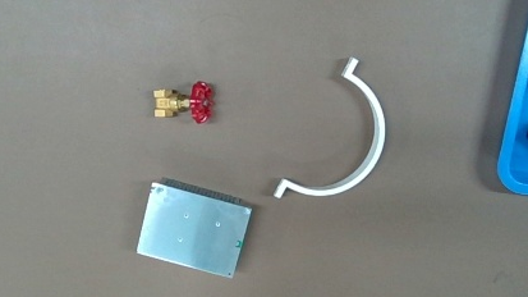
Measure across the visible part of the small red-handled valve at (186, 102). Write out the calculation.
Physical size ≈ 7.2 cm
Edge pixels: (157, 105), (214, 101)
Size in the image = √((214 − 157)² + (105 − 101)²) = 57 px
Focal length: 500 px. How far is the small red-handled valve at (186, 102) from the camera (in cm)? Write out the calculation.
Distance from the camera = focal length × physical size / size in the image = 500 × 7.2 / 57 = 63.2 cm
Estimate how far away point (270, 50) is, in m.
0.626
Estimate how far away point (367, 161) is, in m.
0.628
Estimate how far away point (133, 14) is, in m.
0.628
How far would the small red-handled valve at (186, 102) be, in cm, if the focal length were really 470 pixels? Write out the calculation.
Distance from the camera = focal length × physical size / size in the image = 470 × 7.2 / 57 = 59.4 cm
